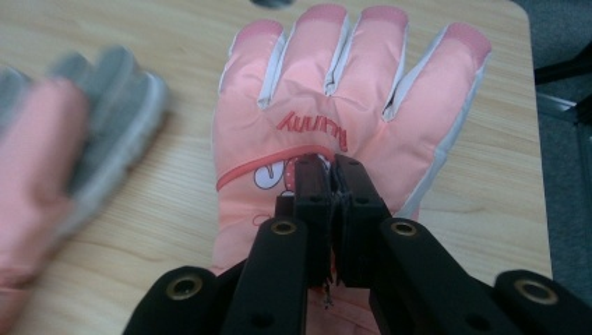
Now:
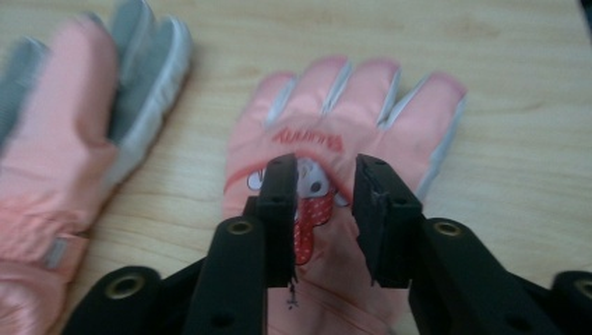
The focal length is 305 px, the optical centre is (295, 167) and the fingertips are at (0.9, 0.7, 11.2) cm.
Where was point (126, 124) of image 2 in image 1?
[86, 178]
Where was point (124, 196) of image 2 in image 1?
[77, 243]
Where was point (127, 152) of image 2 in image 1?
[84, 205]
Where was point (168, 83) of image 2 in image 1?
[136, 139]
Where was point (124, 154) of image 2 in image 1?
[81, 207]
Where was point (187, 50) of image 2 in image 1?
[161, 107]
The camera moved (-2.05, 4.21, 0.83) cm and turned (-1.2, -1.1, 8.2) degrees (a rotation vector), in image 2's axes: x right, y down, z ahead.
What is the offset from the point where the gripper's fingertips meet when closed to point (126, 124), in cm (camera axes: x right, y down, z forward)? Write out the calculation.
In image 1: (86, 178)
Lens distortion: small
Without the rotation = (86, 178) rotated by (1.2, 1.1, -8.2) degrees = (98, 200)
Shift in y = 200 − 124 = 76 px
Pixels from centre = 200 − 167 = 33 px
Depth = (focal length × move down − pixels from centre × move ahead) ÷ shift = (305 × 4.21 − 33 × 0.83) ÷ 76 = (1284.05 − 27.39) ÷ 76 = 1256.66 ÷ 76 = 16.5 cm
Right of the camera = (x − centre x) × depth ÷ focal length = (126 − 295) × 16.5 ÷ 305 = -9.1 cm
Down from the camera = (y − centre y) × depth ÷ focal length = (124 − 167) × 16.5 ÷ 305 = -2.3 cm
Offset = (right, down, depth) − fingertips = (-9.1, -2.3, 16.5) − (0.9, 0.7, 11.2) = (-10.0, -3.0, 5.3) cm
Between the fingers? no
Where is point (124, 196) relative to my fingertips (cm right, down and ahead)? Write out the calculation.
In image 1: (77, 243)
Lens distortion: small
Without the rotation = (77, 243) rotated by (1.2, 1.1, -8.2) degrees = (99, 265)
Shift in y = 265 − 196 = 69 px
Pixels from centre = 265 − 167 = 98 px
Depth = (focal length × move down − pixels from centre × move ahead) ÷ shift = (305 × 4.21 − 98 × 0.83) ÷ 69 = (1284.05 − 81.34) ÷ 69 = 1202.71 ÷ 69 = 17.4 cm
Right of the camera = (x − centre x) × depth ÷ focal length = (124 − 295) × 17.4 ÷ 305 = -9.8 cm
Down from the camera = (y − centre y) × depth ÷ focal length = (196 − 167) × 17.4 ÷ 305 = 1.7 cm
Offset = (right, down, depth) − fingertips = (-9.8, 1.7, 17.4) − (0.9, 0.7, 11.2) = (-10.7, 1.0, 6.2) cm
Between the fingers? no
